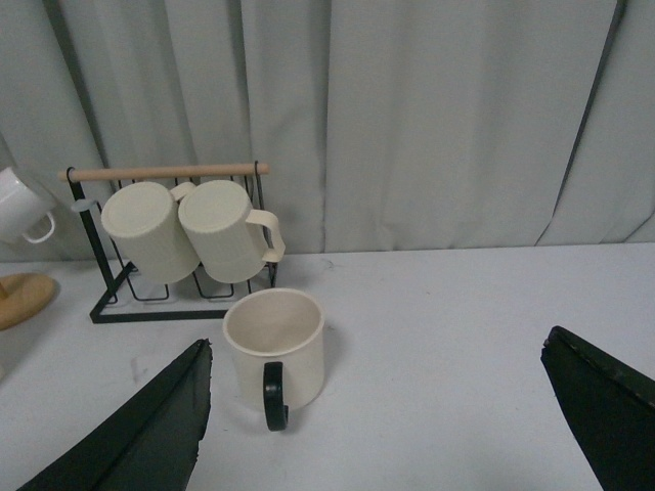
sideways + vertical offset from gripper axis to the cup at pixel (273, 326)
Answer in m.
left: 0.067 m, then down: 0.221 m
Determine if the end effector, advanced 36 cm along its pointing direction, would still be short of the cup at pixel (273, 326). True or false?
false
